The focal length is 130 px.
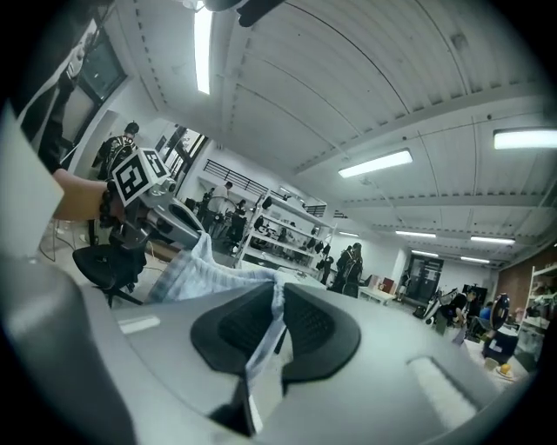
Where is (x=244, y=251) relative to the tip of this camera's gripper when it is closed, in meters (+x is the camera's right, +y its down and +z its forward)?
(-0.728, 0.634, 2.411)

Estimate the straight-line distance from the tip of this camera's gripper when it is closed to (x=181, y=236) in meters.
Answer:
0.187

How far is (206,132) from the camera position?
2756mm

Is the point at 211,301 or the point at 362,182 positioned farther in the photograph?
the point at 362,182

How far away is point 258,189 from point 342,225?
3.341 metres

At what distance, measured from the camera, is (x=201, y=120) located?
232.5cm

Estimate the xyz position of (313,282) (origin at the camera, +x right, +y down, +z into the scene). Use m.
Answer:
(0.505, 1.042, 1.919)

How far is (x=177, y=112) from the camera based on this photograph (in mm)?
2113

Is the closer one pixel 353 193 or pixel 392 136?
pixel 392 136

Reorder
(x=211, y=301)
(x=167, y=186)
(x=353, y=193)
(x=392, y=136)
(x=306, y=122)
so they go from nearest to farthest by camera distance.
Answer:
(x=211, y=301), (x=167, y=186), (x=392, y=136), (x=306, y=122), (x=353, y=193)

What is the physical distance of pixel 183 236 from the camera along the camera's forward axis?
193mm

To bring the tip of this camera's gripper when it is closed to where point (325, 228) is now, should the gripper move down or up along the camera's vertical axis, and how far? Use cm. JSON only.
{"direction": "down", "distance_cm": 25.6}

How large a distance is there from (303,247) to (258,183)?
9.193 feet

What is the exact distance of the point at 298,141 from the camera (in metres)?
2.277

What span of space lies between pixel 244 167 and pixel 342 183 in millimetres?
3424

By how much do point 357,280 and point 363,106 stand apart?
8.620 feet

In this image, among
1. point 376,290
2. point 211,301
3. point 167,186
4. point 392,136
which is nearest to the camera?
point 211,301

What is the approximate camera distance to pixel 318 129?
1.824 metres

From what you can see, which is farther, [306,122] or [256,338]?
[306,122]

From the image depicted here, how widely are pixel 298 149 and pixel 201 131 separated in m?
2.581

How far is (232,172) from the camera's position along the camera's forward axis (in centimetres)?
458.3

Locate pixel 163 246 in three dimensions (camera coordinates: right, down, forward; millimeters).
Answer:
(-2285, 563, 1990)

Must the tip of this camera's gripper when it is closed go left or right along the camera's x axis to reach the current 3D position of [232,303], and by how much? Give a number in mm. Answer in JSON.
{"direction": "left", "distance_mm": 23}

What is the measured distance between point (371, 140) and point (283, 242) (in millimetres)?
2564

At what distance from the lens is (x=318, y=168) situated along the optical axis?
2.713 m

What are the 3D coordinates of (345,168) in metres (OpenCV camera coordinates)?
(1.039, -0.809, 1.963)

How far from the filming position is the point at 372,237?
186.06 inches
